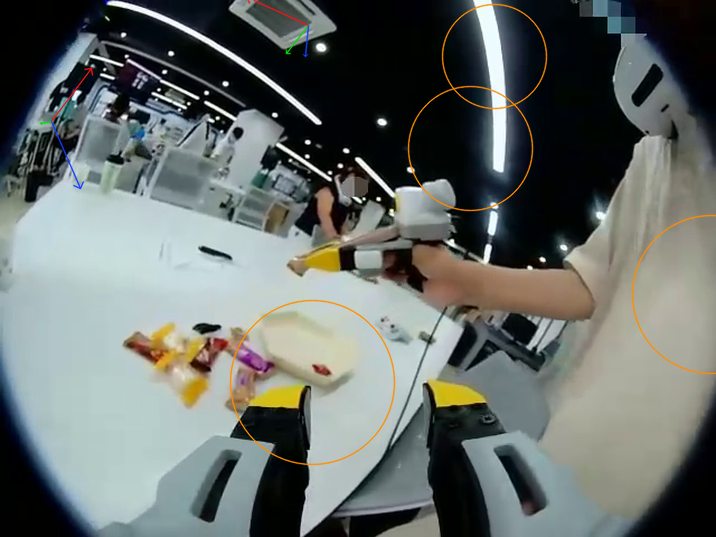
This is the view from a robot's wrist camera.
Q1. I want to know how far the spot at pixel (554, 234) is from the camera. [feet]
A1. 11.0ft.

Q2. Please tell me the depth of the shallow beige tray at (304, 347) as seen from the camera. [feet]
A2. 1.5ft.

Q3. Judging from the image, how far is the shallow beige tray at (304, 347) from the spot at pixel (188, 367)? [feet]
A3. 0.9ft.

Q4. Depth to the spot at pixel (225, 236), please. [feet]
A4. 2.8ft.

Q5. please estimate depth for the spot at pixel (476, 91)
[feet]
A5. 6.0ft.

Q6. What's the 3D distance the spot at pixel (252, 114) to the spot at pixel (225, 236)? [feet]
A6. 17.4ft.

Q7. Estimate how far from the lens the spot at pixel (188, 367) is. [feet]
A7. 0.8ft.

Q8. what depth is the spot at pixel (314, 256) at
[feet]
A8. 1.0ft.

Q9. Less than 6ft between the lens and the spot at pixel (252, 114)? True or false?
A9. False.

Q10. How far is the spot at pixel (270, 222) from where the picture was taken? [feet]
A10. 11.4ft.

